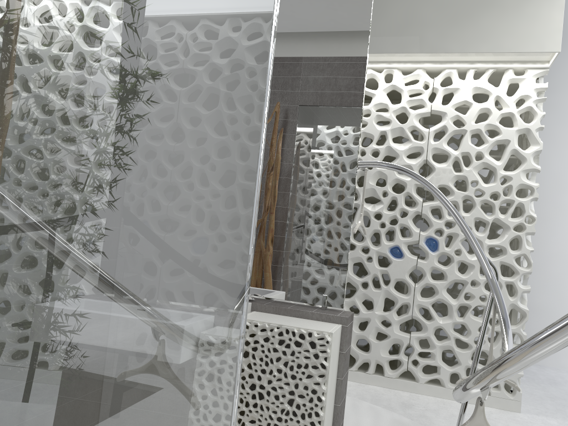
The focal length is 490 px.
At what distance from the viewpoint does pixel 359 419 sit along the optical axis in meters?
3.43

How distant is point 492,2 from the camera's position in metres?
4.27

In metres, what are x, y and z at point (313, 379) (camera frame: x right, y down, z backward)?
(0.14, 0.77, -2.27)

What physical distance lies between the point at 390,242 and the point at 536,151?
1550 millimetres

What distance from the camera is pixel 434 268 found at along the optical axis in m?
4.68

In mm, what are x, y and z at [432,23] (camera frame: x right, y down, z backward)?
(1329, -1697, -4407)

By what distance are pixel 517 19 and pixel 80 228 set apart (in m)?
4.60

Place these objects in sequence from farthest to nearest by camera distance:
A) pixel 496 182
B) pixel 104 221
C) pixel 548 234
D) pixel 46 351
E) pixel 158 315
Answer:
1. pixel 548 234
2. pixel 496 182
3. pixel 158 315
4. pixel 104 221
5. pixel 46 351

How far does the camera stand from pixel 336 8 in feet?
9.02

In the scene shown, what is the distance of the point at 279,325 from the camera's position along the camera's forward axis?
7.74 feet

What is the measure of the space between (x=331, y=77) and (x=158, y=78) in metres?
2.19

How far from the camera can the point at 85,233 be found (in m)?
0.55

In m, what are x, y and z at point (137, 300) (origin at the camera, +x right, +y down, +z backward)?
(-0.20, 0.12, -0.66)

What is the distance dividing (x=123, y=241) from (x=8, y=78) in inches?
9.6

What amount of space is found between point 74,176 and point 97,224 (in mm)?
69

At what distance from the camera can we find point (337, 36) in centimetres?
274

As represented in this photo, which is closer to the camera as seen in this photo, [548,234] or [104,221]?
[104,221]

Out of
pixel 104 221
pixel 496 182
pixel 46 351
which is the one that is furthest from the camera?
pixel 496 182

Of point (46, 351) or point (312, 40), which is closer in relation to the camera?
point (46, 351)

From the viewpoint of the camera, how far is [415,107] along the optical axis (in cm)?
507

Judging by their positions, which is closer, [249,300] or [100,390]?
[100,390]

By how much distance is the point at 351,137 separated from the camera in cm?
268

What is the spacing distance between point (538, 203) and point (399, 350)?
3.07m
